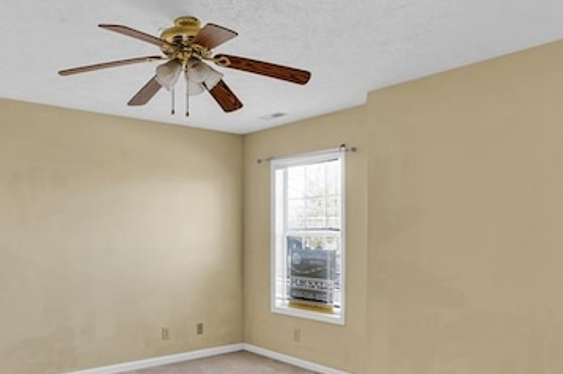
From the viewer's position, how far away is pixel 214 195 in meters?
5.85

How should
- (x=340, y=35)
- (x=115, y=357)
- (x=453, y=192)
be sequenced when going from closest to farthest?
(x=340, y=35)
(x=453, y=192)
(x=115, y=357)

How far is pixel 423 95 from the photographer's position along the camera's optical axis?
13.2 ft

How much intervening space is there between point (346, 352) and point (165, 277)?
1.97 meters

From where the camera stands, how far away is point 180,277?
546 cm

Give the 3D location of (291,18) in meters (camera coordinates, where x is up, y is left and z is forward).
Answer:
(0.88, -0.05, 2.88)

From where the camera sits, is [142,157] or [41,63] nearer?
[41,63]

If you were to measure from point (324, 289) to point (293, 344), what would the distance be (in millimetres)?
680

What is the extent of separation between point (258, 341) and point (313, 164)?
6.76 ft

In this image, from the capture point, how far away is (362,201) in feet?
15.9

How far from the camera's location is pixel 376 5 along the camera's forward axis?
2.76 m

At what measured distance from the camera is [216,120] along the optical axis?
17.6ft

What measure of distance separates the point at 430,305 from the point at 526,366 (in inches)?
29.3

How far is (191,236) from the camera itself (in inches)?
221

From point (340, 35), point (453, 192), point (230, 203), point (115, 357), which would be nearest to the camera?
point (340, 35)

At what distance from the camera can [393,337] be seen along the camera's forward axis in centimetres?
403

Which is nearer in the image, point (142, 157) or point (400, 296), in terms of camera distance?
point (400, 296)

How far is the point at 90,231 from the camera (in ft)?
15.9

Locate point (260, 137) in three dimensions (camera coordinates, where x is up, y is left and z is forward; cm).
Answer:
(54, 25, 596)

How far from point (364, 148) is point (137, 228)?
7.60 ft

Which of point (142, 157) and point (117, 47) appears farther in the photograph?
point (142, 157)

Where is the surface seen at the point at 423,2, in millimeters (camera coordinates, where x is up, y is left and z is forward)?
(894, -689, 2743)

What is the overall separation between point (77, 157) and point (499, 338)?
3765 mm
